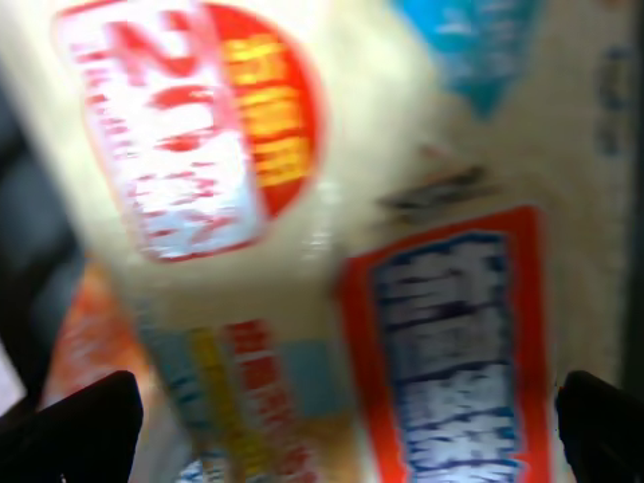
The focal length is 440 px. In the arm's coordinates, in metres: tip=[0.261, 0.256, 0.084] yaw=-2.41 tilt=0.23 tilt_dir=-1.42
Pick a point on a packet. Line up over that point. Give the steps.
Packet: pixel (314, 242)
Spot straight below the gripper: (340, 396)
Offset right in the image ≈ -0.006 m
Offset up in the image ≈ 0.037 m
Image right, in the arm's axes = (cos(yaw), sin(yaw)) = (cos(-2.41), sin(-2.41)) = (-0.744, -0.668)
Image up, in the arm's axes = (-sin(yaw), cos(yaw)) = (0.668, -0.744)
Move = offset right × image right + offset up × image up = -0.006 × (-0.744, -0.668) + 0.037 × (0.668, -0.744) = (0.029, -0.024) m
Goal = tip + move = (0.261, 0.256) + (0.029, -0.024) = (0.290, 0.232) m
Distance to move = √(0.029² + (-0.024)²) = 0.038 m
Lined up before the move (within 0.02 m)? 0.038 ≥ 0.02, so no
